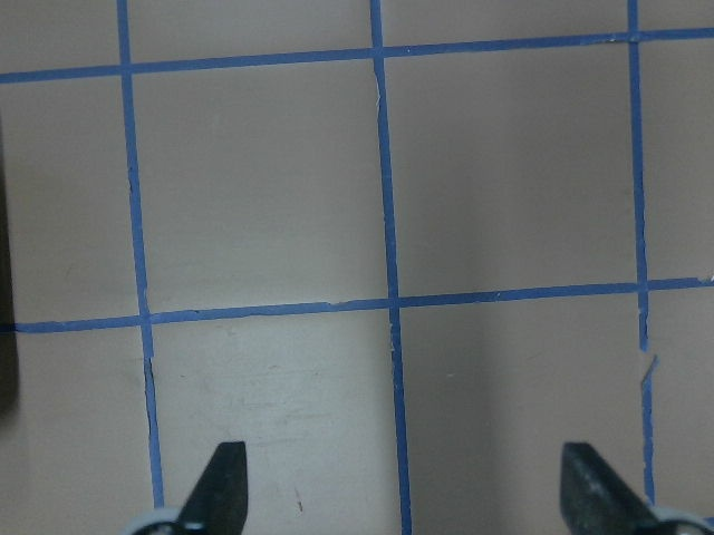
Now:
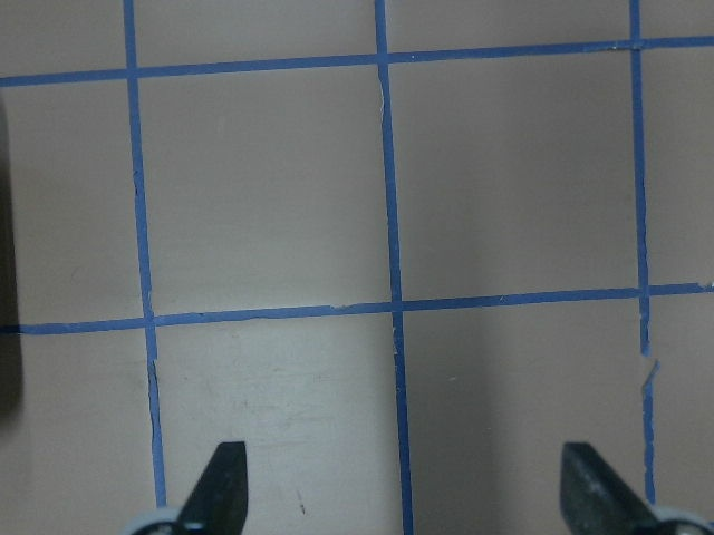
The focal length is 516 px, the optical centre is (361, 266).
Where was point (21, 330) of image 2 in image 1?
[17, 328]
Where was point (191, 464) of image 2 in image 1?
[188, 462]
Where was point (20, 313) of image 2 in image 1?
[16, 312]
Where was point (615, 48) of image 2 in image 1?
[612, 41]
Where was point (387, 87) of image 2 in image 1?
[383, 82]
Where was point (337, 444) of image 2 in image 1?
[335, 441]
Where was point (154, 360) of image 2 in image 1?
[150, 358]
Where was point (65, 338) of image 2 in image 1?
[61, 336]
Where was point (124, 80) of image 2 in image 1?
[118, 77]
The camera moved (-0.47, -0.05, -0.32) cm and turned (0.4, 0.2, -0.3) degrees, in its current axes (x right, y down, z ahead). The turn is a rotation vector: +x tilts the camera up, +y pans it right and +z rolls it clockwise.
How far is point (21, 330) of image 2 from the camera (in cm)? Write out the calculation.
Same point in image 1: (17, 328)
Lens distortion: small
Without the rotation = (17, 328) rotated by (-0.4, -0.2, 0.3) degrees = (14, 330)
Disparity in x = 14 − 21 = -7 px, too small to triangulate
Depth ≈ 50.6 cm
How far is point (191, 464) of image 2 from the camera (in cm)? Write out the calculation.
Same point in image 1: (188, 462)
Lens distortion: small
Without the rotation = (188, 462) rotated by (-0.4, -0.2, 0.3) degrees = (184, 465)
Disparity in x = 184 − 191 = -7 px, too small to triangulate
Depth ≈ 51.1 cm
